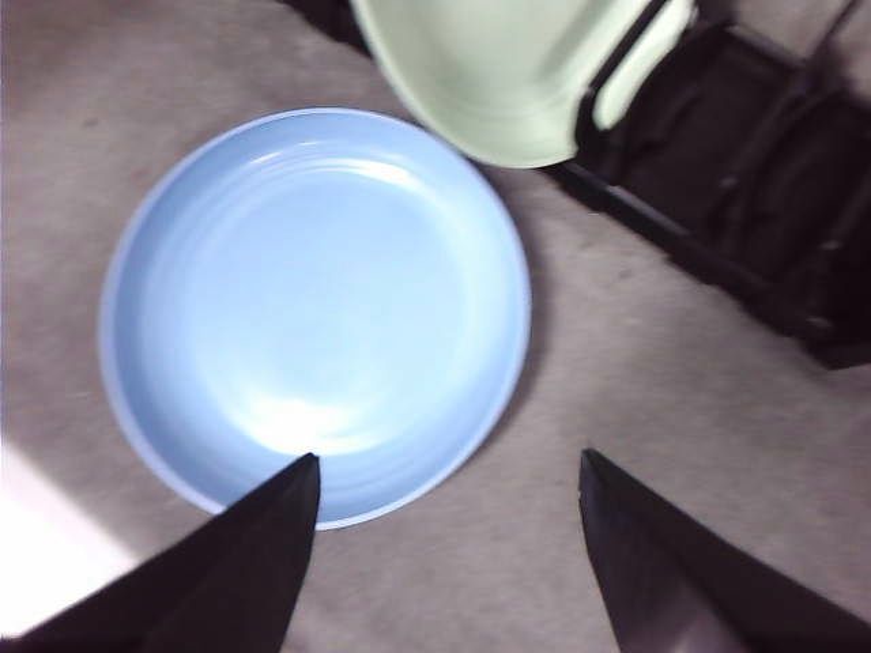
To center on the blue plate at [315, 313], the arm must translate left.
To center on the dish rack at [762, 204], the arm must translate right.
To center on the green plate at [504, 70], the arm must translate right.
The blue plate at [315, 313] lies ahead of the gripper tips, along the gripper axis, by 7.4 inches.
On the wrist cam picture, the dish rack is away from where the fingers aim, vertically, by 0.8 inches up.
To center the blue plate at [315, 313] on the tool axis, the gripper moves 2.6 inches left and 1.4 inches down.
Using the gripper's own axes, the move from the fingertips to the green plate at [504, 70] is 1.0 inches right, 3.1 inches up and 7.9 inches forward.
